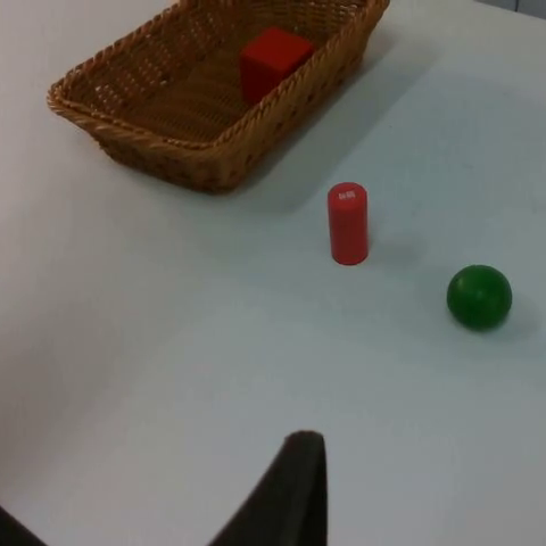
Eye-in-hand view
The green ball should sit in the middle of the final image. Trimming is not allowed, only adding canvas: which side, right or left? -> Right.
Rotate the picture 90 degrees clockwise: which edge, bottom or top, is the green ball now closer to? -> Bottom.
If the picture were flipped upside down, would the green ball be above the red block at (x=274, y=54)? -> Yes.
